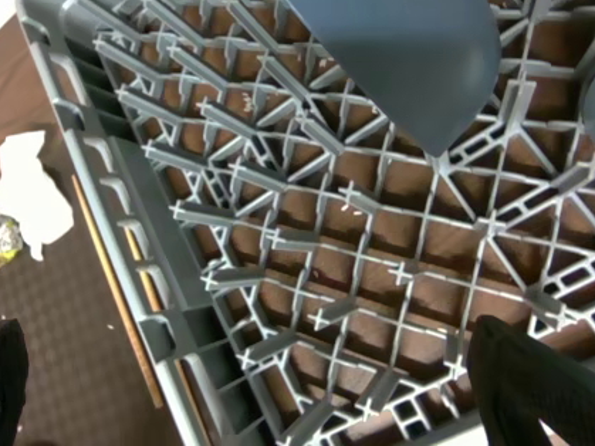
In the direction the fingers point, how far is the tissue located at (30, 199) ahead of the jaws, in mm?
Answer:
It's 357mm.
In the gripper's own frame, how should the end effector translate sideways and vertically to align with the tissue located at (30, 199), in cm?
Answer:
Move the gripper 23.2cm to the left and 13.8cm down.
